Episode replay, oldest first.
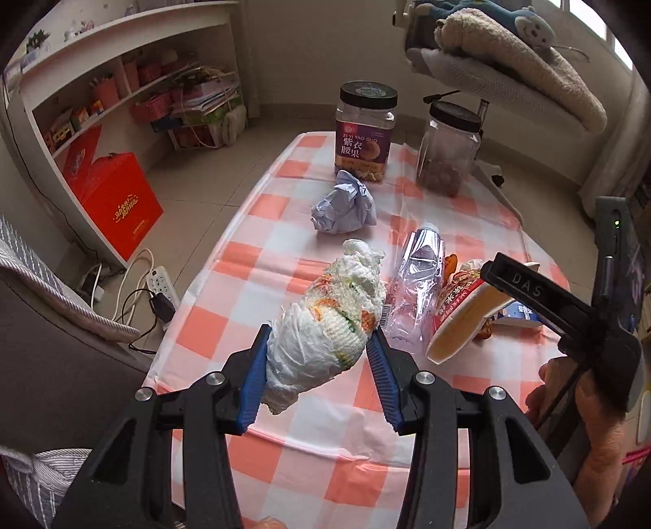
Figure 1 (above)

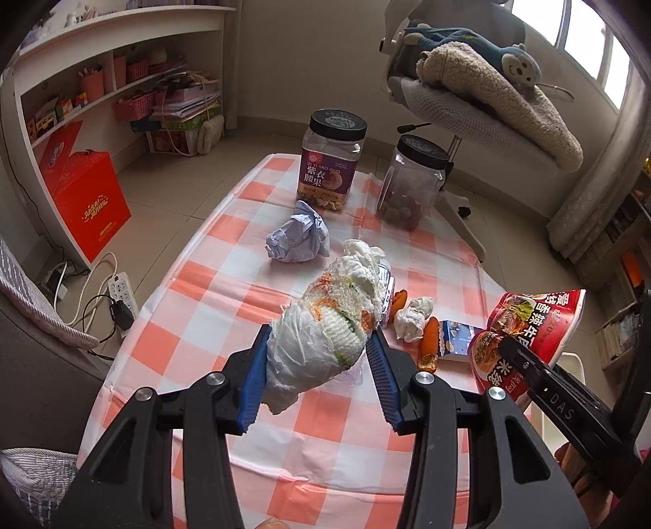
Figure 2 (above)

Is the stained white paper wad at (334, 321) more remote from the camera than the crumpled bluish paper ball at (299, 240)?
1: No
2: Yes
1
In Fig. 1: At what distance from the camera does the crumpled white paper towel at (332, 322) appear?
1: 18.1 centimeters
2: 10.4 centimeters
2
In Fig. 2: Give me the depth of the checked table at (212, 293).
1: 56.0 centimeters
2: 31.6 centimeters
2
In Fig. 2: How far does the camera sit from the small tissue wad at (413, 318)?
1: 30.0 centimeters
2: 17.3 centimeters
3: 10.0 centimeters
1
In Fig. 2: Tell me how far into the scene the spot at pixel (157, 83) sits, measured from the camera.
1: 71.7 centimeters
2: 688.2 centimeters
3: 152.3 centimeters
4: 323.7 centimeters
1
